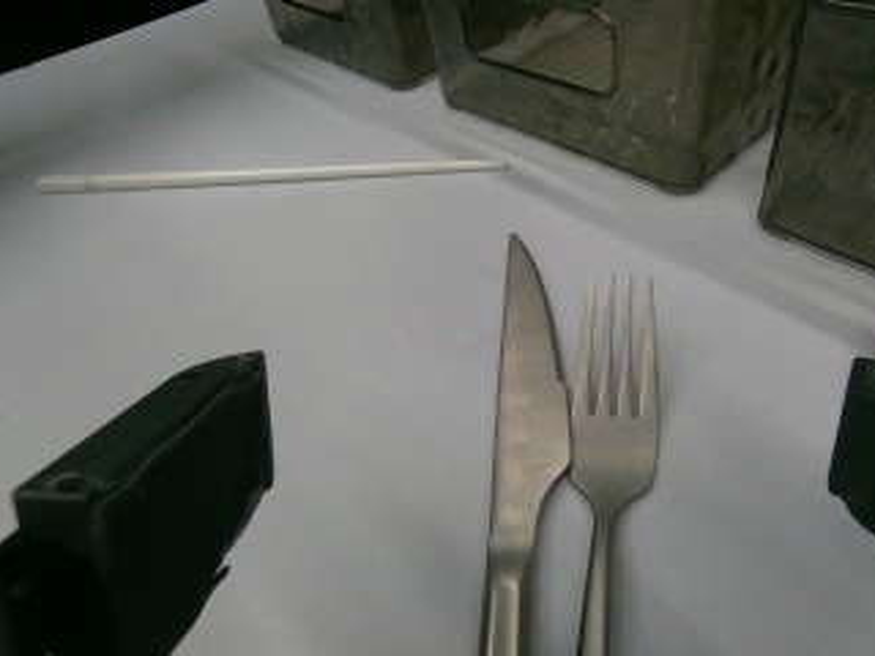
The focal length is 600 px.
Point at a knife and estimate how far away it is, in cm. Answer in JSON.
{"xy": [531, 449], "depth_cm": 15.9}
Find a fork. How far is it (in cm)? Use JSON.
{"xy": [616, 430], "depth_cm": 16.0}
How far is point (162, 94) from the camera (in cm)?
37.1
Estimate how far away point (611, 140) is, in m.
0.232
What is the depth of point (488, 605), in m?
0.134
